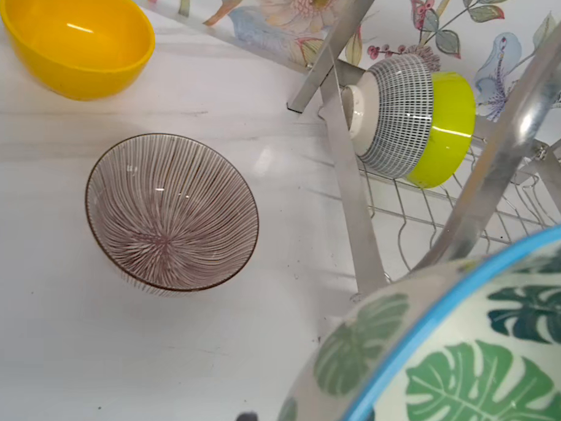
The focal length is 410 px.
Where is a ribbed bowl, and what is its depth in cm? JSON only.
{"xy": [170, 201], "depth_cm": 31.9}
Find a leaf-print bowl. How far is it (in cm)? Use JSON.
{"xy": [506, 418], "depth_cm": 11.9}
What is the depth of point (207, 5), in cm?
51.7
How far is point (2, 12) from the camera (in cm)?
29.4
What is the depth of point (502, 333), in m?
0.115
